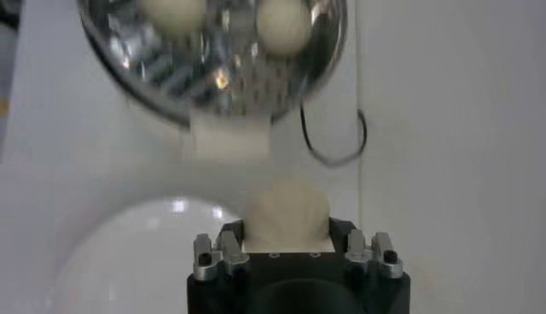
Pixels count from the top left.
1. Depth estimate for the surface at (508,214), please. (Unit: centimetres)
Roughly 48.9 centimetres from the viewpoint.
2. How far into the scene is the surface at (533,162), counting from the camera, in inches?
Maybe 20.3 inches.
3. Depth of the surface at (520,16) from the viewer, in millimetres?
The surface at (520,16) sits about 545 millimetres away.
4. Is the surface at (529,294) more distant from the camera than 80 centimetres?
no
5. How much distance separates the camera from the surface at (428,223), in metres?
It's 0.462 metres away.
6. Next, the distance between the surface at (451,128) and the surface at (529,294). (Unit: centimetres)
Estimated: 31.0 centimetres.
